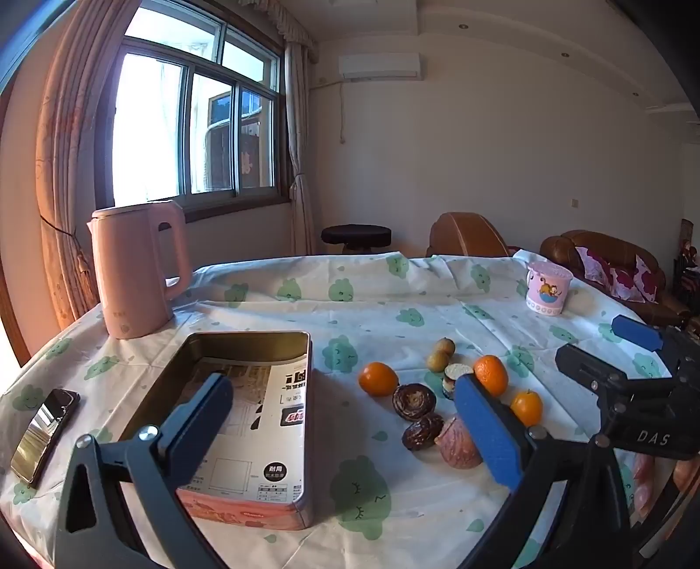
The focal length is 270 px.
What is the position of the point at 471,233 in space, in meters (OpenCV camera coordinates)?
(0.718, -0.371, 1.338)

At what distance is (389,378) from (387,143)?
8.295ft

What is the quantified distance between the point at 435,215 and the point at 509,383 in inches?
94.23

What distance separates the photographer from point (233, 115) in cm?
147.4

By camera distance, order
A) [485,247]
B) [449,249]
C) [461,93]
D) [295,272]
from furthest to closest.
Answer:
[461,93] → [449,249] → [485,247] → [295,272]

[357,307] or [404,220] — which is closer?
[357,307]

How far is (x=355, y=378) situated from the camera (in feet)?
0.934

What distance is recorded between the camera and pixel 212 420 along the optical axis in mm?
84

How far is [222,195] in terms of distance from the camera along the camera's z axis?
158.4 cm

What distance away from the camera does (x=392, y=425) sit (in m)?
0.223

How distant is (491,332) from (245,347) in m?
0.346

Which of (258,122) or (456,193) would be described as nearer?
(258,122)

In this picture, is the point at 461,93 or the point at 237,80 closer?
the point at 237,80

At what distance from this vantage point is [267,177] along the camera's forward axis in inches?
84.23

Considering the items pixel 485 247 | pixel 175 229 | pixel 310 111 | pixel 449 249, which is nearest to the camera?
pixel 175 229

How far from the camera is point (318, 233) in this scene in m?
2.608

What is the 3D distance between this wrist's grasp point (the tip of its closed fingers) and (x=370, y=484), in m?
0.112

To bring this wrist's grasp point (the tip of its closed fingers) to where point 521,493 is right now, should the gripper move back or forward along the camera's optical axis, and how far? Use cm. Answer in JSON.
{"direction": "back", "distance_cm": 9.0}

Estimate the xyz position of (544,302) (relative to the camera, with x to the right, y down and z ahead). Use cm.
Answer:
(38.4, 0.5, 40.5)

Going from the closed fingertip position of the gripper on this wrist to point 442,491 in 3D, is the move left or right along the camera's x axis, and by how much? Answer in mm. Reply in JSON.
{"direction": "right", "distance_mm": 76}

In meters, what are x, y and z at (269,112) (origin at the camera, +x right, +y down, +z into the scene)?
(-0.653, -1.669, 1.894)

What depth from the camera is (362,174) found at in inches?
93.82

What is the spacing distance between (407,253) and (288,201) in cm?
124.3

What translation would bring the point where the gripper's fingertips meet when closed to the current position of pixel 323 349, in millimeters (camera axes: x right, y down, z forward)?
(-24, 29, 209)

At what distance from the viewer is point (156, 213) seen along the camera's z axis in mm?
339

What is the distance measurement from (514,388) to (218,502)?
30.2cm

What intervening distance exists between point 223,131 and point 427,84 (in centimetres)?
190.9
